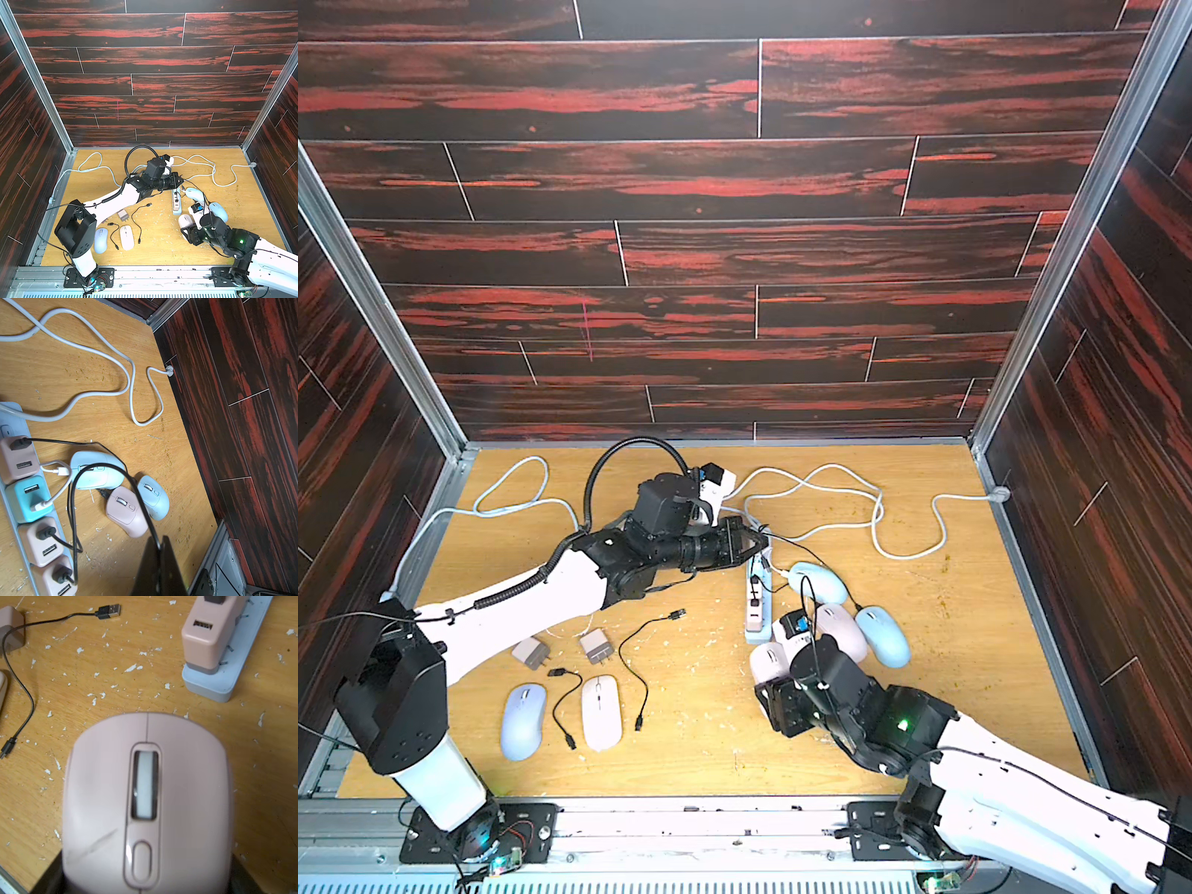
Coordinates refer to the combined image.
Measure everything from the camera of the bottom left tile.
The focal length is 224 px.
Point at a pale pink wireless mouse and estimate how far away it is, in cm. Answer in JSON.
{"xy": [146, 805], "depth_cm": 6.7}
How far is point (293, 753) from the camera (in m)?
0.177
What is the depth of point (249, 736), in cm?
19.0
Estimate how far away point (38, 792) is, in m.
0.240
